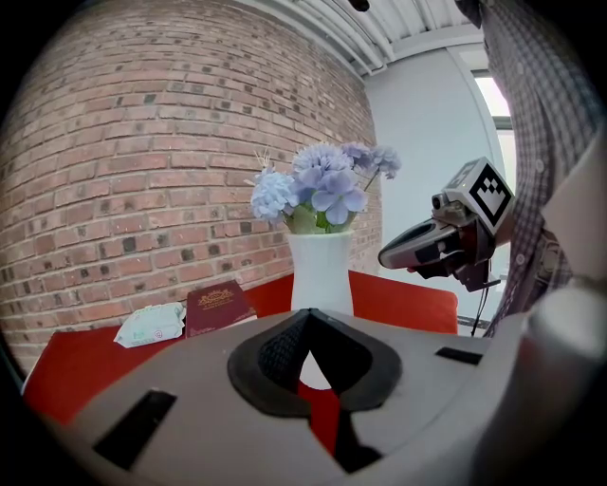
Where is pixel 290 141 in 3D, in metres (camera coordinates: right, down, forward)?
(-0.073, -0.447, 0.568)

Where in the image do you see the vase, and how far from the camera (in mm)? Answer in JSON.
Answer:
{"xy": [321, 271], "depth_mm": 137}

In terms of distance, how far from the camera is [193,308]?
276 mm

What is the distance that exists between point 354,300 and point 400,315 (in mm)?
144

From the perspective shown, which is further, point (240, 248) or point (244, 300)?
point (240, 248)

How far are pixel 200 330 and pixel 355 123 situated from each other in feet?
4.727

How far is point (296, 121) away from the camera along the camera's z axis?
57.3 cm

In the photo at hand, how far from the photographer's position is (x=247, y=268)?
50.2 cm

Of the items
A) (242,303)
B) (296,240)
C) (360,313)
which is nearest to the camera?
(296,240)

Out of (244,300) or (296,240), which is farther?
(244,300)

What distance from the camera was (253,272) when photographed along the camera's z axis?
0.521m

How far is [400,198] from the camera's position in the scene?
3.968 feet

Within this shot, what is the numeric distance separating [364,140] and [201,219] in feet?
4.312

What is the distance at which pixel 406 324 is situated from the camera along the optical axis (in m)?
0.286

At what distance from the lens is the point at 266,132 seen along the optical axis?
19.25 inches

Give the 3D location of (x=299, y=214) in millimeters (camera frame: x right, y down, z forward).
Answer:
(-7, -23, 121)

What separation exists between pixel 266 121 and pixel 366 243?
1.065m

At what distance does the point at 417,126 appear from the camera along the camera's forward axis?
92.3 centimetres
